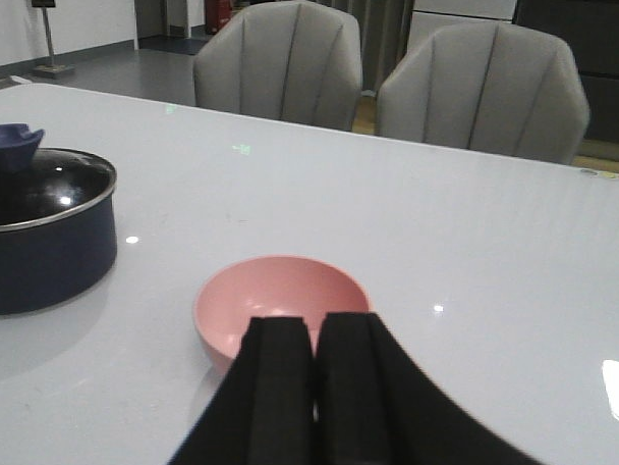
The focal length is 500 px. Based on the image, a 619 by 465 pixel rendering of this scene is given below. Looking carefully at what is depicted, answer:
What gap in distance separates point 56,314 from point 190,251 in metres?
0.15

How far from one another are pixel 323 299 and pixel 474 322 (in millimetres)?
146

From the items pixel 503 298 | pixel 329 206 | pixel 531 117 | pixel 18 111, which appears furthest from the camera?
pixel 531 117

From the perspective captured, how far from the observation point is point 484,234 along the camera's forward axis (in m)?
0.62

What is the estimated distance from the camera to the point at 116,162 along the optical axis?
739 mm

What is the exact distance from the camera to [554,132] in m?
1.14

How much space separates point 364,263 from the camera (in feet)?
1.79

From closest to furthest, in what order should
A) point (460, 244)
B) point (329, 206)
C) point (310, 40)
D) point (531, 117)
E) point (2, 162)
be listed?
point (2, 162), point (460, 244), point (329, 206), point (531, 117), point (310, 40)

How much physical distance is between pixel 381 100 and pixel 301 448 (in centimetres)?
121.0

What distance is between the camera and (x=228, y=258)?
0.54 m

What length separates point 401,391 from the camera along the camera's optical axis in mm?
86

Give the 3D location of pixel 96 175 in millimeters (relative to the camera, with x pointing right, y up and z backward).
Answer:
(-205, 54, -479)

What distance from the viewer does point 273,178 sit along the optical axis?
0.72 m

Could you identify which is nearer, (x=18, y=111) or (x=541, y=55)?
(x=18, y=111)

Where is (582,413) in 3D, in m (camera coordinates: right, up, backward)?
(0.206, -0.136, -0.389)

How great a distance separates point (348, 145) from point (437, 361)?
51.3cm

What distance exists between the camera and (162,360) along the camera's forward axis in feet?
1.32

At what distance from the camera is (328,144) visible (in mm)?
865

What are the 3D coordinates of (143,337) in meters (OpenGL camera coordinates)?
(-0.140, -0.087, -0.424)

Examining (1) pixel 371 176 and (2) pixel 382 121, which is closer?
(1) pixel 371 176

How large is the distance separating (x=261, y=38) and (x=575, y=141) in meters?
0.84

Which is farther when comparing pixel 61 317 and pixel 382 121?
pixel 382 121

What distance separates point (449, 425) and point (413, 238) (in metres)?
0.54
